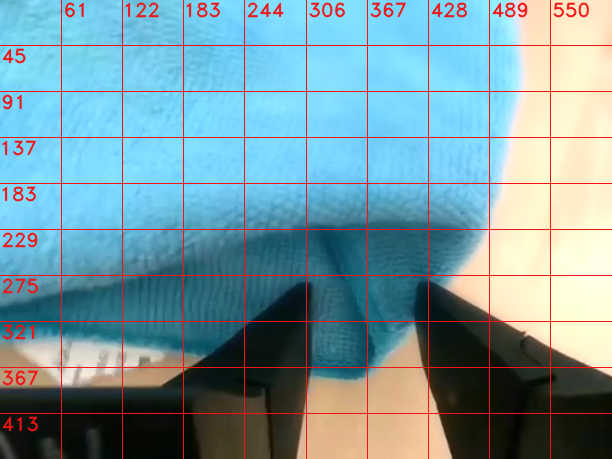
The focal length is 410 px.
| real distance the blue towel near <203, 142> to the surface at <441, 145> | 49 millimeters |
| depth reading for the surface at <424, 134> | 83 millimeters |
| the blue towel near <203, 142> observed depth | 87 millimeters |
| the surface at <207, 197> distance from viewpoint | 82 millimeters |
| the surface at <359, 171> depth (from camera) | 81 millimeters |
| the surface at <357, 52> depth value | 92 millimeters |
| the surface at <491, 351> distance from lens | 66 millimeters |
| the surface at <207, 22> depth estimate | 95 millimeters |
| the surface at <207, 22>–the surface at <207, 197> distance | 43 millimeters |
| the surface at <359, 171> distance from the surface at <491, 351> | 40 millimeters |
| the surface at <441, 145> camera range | 83 millimeters |
